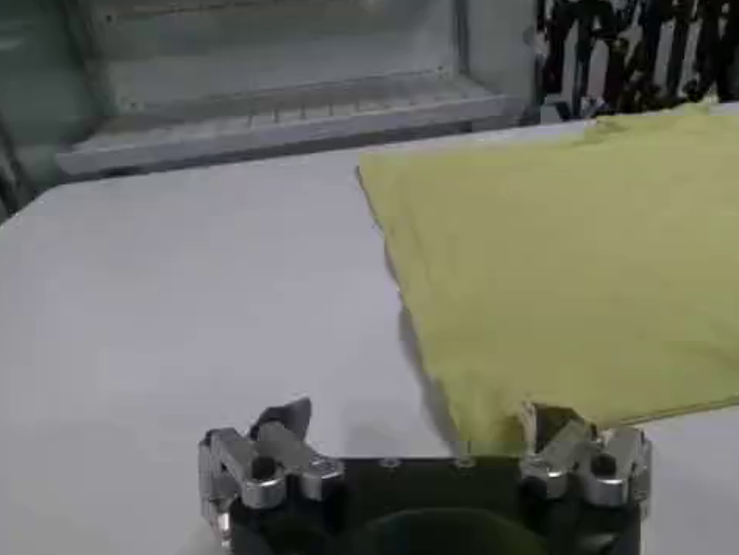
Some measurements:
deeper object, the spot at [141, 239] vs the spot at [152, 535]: spot at [141, 239]
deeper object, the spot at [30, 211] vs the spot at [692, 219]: spot at [30, 211]
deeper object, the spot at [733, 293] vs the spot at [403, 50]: spot at [403, 50]
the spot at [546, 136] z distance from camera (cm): 59.6
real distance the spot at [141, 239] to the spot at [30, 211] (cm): 18.7
